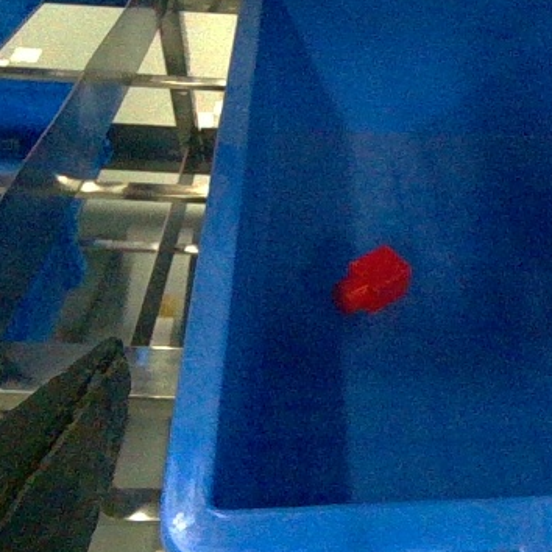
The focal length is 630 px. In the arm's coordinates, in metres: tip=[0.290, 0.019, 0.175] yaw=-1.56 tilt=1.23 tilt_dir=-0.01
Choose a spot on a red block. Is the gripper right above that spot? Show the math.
Red block: pixel (375, 276)
Where the gripper would land: (340, 548)
Gap right in the picture ≈ 0.034 m
Gap up in the picture ≈ 0.223 m
Picture right, in the arm's axes = (cos(yaw), sin(yaw)) = (cos(-1.56), sin(-1.56)) = (0.011, -1.000)
Picture up, in the arm's axes = (-sin(yaw), cos(yaw)) = (1.000, 0.011)
Move = gap right × picture right + gap up × picture up = 0.034 × (0.011, -1.000) + 0.223 × (1.000, 0.011) = (0.223, -0.032) m
Target = tip + move = (0.290, 0.019) + (0.223, -0.032) = (0.513, -0.013) m
Distance to move = √(0.223² + (-0.032)²) = 0.225 m
Lined up (within 0.02 m)? 0.225 ≥ 0.02, so no
